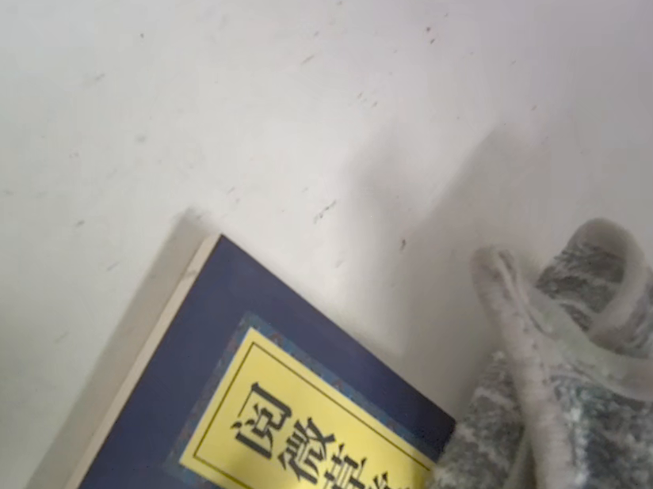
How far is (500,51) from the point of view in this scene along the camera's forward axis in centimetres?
18.0

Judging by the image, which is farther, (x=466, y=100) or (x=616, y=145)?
(x=616, y=145)

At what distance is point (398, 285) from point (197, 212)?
0.194ft

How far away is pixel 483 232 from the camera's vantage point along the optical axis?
168mm

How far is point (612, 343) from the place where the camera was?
0.485 ft

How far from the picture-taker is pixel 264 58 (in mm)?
130

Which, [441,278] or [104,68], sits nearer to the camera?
[104,68]

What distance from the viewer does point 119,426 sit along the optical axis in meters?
0.102

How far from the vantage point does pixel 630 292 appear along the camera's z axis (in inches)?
6.09

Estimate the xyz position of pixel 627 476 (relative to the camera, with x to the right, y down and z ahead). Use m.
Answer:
(0.072, 0.053, 0.132)

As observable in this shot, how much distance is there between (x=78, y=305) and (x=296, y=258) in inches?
2.04

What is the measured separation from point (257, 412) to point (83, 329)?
43 millimetres

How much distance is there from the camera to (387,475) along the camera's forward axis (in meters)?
0.139

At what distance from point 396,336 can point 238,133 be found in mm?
65

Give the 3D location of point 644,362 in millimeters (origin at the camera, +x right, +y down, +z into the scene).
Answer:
(82, 30, 146)

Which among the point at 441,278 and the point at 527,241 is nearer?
the point at 441,278

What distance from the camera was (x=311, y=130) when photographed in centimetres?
13.5
